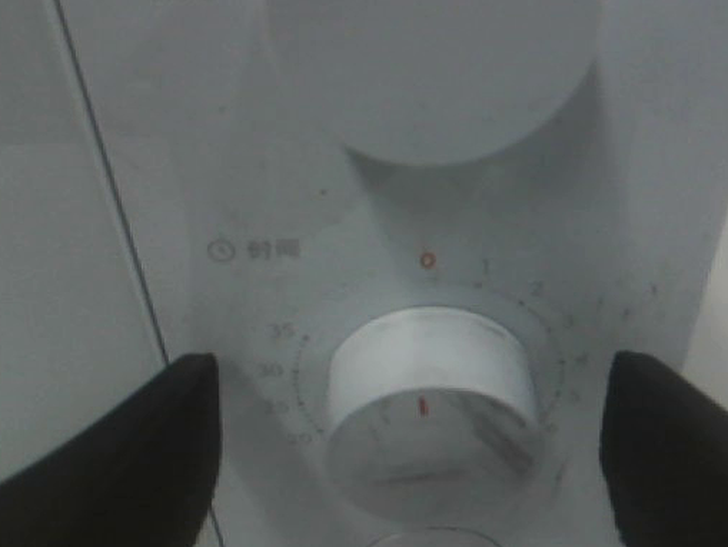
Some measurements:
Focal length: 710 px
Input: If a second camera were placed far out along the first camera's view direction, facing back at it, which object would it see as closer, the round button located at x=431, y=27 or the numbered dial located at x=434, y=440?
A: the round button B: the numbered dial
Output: B
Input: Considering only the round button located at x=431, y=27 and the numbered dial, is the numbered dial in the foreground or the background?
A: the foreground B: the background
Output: B
